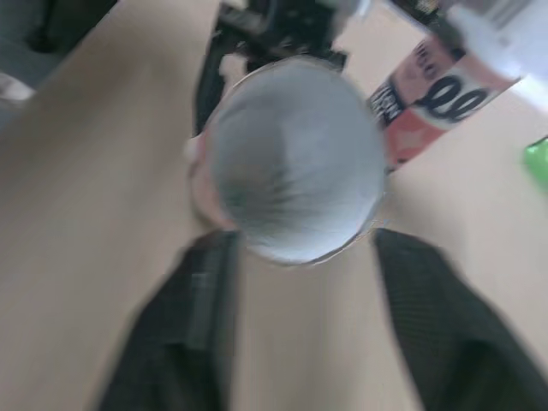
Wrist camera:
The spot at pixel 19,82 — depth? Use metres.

0.955 metres.

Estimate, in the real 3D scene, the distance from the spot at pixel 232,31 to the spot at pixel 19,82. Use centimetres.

About 109.5 centimetres.

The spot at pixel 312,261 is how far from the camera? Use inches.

That's 4.2 inches.

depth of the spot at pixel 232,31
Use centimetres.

That's 17.5 centimetres.

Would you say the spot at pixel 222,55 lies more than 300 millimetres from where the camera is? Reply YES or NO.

NO

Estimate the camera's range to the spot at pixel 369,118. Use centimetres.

The spot at pixel 369,118 sits about 12.8 centimetres away.

